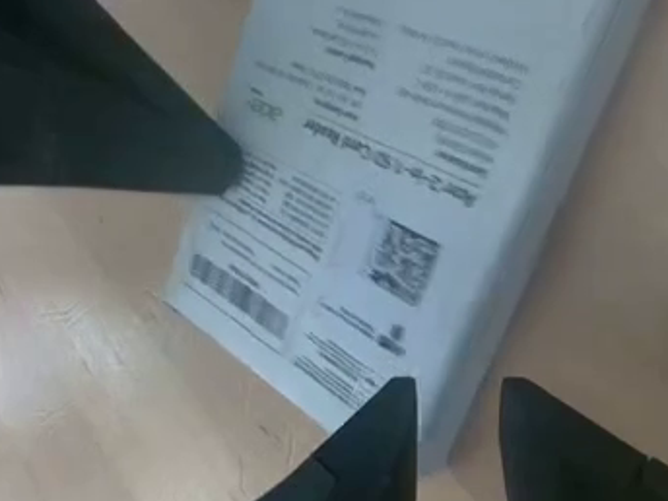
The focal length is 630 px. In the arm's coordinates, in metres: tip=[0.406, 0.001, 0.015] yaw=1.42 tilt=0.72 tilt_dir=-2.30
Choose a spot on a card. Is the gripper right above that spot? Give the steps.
Card: at (443, 435)
Where the gripper would land: (519, 400)
Offset right in the image ≈ -0.015 m
Offset up in the image ≈ -0.008 m
Image right, in the arm's axes = (cos(yaw), sin(yaw)) = (cos(1.42), sin(1.42)) = (0.150, 0.989)
Image up, in the arm's axes = (-sin(yaw), cos(yaw)) = (-0.989, 0.150)
Move = offset right × image right + offset up × image up = -0.015 × (0.150, 0.989) + (-0.008) × (-0.989, 0.150) = (0.006, -0.016) m
New position = tip + move = (0.406, 0.001) + (0.006, -0.016) = (0.412, -0.015) m
Distance to move = √(0.006² + (-0.016)²) = 0.017 m
Lined up (within 0.02 m)? 0.017 < 0.02, so yes
